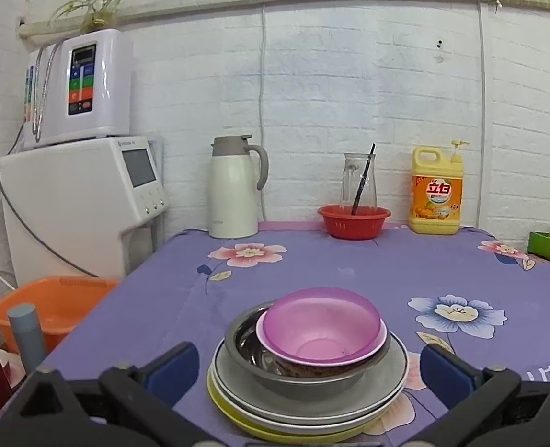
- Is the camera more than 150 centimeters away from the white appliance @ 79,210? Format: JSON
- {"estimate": false}
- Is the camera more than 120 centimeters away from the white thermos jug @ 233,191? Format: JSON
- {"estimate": false}
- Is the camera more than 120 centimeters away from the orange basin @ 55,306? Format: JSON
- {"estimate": false}
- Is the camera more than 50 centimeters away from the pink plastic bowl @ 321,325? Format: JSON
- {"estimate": false}
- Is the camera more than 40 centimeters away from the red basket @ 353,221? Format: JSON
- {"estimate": true}
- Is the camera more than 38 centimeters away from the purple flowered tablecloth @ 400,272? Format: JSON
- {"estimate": true}
